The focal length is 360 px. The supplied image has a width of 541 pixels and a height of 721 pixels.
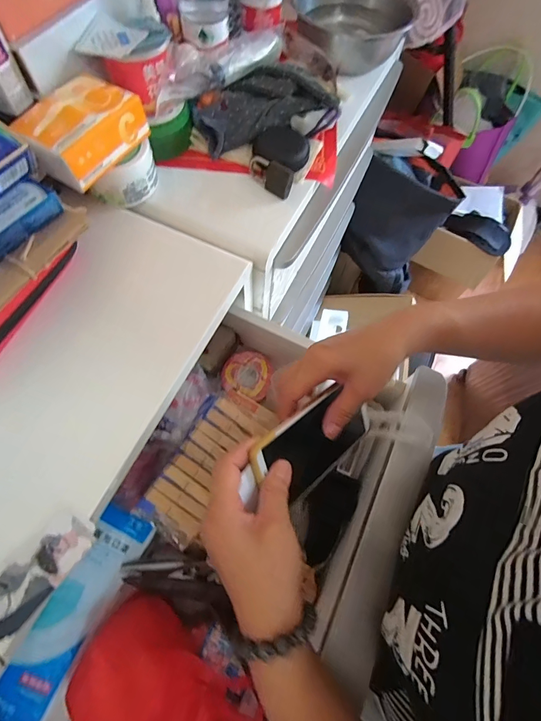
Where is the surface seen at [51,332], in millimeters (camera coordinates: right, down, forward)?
(-273, -35, 440)

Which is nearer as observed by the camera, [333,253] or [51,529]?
[51,529]

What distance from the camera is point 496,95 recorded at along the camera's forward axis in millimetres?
1358

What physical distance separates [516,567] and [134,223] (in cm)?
51.1

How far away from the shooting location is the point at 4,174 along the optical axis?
329 mm

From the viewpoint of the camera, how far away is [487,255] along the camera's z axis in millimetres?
1266

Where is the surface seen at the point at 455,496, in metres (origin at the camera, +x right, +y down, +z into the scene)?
(0.143, 0.105, 0.283)

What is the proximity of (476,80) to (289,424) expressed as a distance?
173.0 cm

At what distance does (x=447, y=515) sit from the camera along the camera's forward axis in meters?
0.277

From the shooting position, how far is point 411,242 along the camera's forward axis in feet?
3.669

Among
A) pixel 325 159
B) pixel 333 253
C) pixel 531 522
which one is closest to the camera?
pixel 531 522

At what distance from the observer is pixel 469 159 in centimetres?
128.9

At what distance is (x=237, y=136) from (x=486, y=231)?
1095 millimetres

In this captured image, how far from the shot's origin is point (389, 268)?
1.168 meters

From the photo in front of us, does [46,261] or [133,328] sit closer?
[46,261]

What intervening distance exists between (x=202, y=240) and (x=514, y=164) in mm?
1844

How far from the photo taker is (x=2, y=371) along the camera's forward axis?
395 mm

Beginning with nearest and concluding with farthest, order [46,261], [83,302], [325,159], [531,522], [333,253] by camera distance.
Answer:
[531,522] < [46,261] < [83,302] < [325,159] < [333,253]

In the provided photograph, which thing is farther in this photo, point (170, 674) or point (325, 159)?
point (325, 159)

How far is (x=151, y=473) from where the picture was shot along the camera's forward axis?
1.427ft

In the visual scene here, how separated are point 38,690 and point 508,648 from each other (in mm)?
412

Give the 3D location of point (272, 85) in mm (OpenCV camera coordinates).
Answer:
(2, -388, 490)

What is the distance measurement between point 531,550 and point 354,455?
241mm
